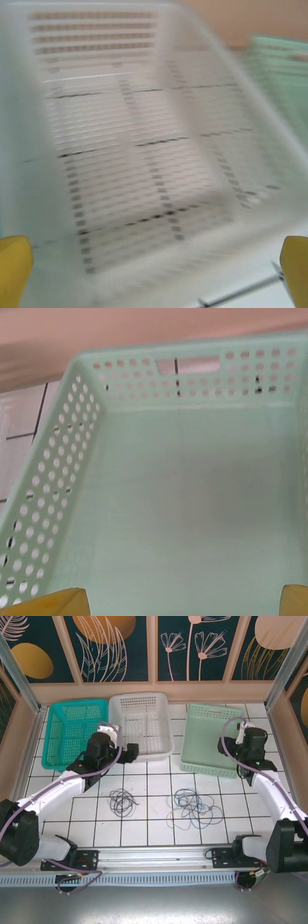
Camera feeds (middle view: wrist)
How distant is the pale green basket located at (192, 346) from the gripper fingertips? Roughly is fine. 27 cm
